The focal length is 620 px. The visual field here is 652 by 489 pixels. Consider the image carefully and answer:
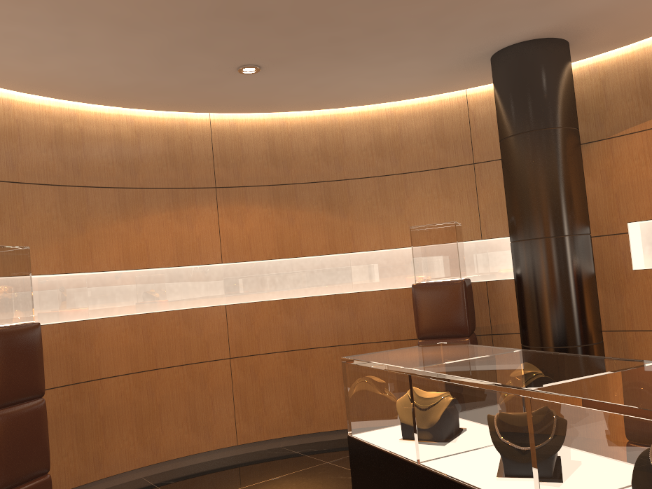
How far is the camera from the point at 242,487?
4.97 metres

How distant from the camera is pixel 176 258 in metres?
5.82

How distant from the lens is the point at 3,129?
4.86 m

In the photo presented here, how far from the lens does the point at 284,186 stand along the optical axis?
6267 millimetres

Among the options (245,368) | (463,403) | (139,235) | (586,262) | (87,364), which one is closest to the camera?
(463,403)

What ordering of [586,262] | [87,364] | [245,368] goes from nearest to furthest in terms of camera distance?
[586,262], [87,364], [245,368]

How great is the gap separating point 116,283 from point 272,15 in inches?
110

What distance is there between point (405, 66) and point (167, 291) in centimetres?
293

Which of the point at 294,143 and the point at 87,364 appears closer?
the point at 87,364

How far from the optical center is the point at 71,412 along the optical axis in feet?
16.6

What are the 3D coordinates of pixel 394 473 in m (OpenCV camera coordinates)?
(0.29, 0.96, 2.60)

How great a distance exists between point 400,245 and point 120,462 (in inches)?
129

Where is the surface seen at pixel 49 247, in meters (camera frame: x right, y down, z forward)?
(-2.28, 0.03, 5.06)

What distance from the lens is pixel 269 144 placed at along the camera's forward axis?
6265mm

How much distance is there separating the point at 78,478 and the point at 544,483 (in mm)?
4350

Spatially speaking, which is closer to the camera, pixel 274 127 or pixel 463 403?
pixel 463 403

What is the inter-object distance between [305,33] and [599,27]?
2256 millimetres

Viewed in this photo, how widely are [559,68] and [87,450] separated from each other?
16.0ft

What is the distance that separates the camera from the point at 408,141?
6.29 metres

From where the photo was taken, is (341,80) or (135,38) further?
(341,80)

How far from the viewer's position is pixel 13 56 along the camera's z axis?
420 cm

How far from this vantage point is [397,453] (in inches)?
102

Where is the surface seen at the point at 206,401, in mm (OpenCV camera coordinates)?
(-1124, 1477, 5829)
